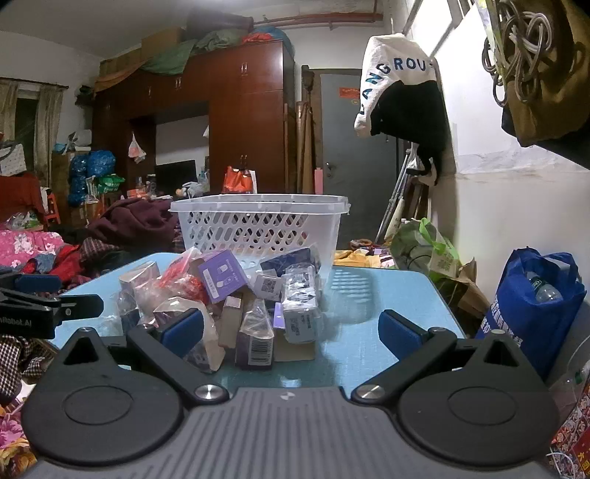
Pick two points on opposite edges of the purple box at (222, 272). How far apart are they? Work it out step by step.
Actual size ≈ 3.9 cm
Opposite edges: (204, 282), (239, 264)
Size in pixels = sqrt((239 - 204)^2 + (282 - 264)^2) = 39 px
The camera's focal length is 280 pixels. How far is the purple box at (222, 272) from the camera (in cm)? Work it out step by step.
Depth = focal length * actual size / size in pixels = 280 * 3.9 / 39 = 28.0 cm
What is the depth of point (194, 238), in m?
0.42
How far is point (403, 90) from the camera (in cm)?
111.1
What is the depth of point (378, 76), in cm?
106.5
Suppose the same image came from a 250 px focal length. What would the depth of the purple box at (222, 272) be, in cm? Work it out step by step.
Depth = focal length * actual size / size in pixels = 250 * 3.9 / 39 = 25.0 cm
